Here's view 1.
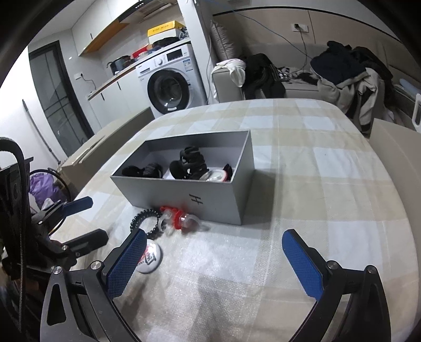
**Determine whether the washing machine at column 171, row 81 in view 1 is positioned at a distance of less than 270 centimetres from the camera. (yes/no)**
Yes.

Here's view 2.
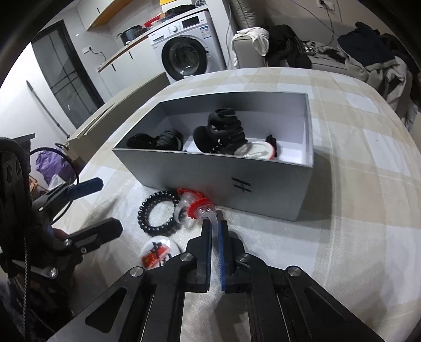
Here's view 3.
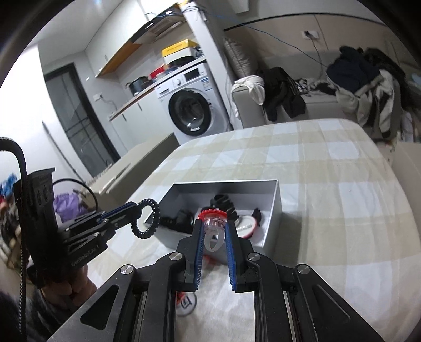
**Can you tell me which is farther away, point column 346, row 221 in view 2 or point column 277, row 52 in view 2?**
Point column 277, row 52 in view 2.

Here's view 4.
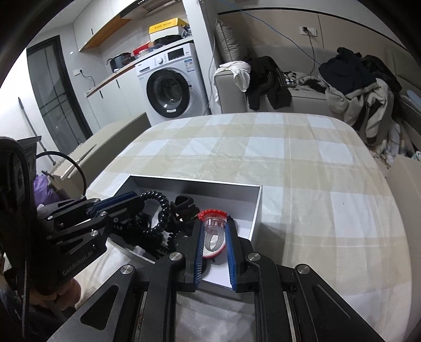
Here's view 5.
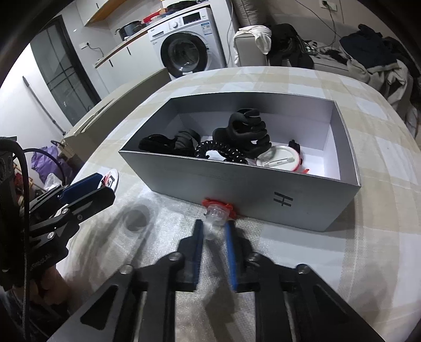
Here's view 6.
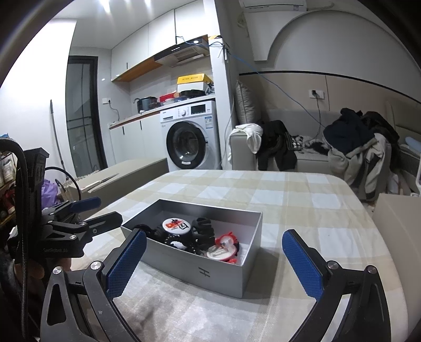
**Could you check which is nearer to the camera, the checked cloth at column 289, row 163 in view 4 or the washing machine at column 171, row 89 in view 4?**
The checked cloth.

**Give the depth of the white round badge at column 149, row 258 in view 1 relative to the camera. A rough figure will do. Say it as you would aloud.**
Sixteen centimetres.

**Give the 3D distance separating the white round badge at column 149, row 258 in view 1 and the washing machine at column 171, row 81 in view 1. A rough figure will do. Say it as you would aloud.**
One hundred fifty-three centimetres.

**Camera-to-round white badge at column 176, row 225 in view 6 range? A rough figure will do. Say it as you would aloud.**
Twenty-three centimetres.

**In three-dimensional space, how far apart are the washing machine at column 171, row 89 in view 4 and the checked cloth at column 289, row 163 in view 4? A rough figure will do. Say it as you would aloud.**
One hundred forty-one centimetres.

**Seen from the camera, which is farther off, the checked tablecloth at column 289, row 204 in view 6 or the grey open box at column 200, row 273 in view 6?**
The checked tablecloth.

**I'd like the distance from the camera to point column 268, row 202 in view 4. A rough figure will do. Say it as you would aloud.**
Twenty-one centimetres.

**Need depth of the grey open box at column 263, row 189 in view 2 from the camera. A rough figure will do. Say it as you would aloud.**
Ten centimetres.

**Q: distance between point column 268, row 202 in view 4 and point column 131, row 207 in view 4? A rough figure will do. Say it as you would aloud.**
Seventeen centimetres.

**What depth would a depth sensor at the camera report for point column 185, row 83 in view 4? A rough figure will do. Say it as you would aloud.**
One hundred nine centimetres.

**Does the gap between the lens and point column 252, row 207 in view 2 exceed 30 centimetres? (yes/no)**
No.

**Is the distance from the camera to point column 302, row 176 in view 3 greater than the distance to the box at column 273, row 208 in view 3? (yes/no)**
Yes.

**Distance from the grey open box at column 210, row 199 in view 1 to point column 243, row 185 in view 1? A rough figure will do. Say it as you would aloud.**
Four centimetres.

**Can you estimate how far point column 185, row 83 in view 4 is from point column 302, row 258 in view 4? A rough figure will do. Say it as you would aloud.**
One hundred thirty-three centimetres.

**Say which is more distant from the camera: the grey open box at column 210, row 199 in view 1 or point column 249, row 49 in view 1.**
Point column 249, row 49 in view 1.

